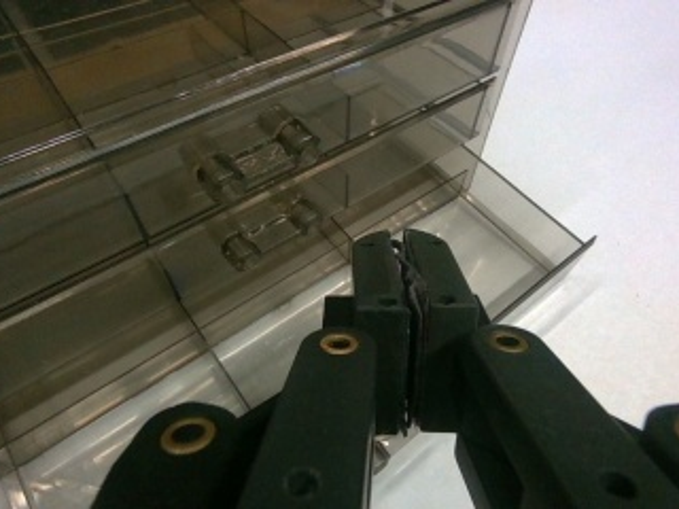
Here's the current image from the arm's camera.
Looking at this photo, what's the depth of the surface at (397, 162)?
Its depth is about 18.4 cm.
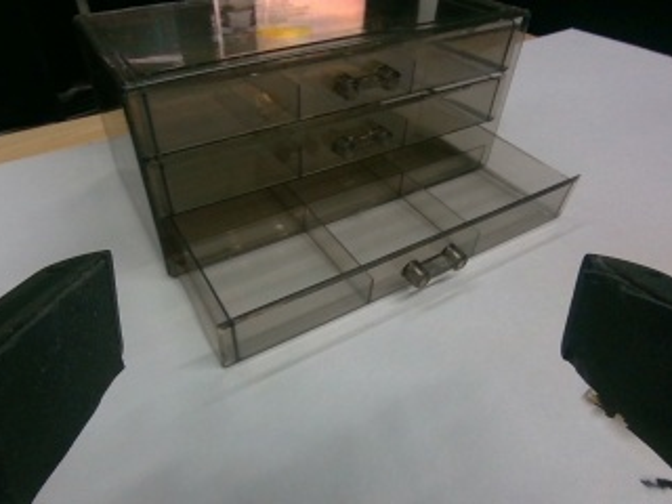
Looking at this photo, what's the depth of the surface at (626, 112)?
Its depth is about 42.5 cm.
